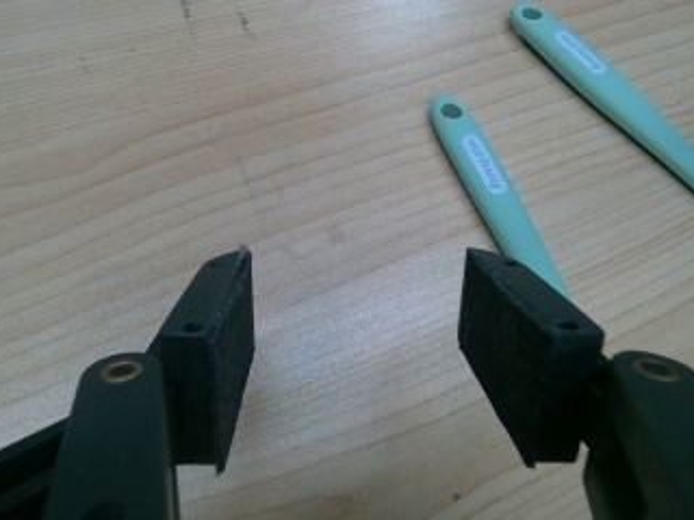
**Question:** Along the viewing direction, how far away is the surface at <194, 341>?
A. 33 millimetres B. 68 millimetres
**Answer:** B.

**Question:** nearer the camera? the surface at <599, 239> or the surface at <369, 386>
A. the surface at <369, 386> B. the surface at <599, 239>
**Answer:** A.

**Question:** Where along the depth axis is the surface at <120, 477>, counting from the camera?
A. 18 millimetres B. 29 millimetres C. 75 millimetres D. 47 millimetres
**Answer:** D.

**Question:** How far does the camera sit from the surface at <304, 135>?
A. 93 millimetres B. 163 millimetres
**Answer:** B.

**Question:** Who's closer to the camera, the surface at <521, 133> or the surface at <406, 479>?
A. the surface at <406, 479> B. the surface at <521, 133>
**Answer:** A.

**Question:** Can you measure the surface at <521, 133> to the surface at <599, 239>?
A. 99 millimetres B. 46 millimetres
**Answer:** B.

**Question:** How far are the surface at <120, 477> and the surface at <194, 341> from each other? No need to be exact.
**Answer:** 24 millimetres

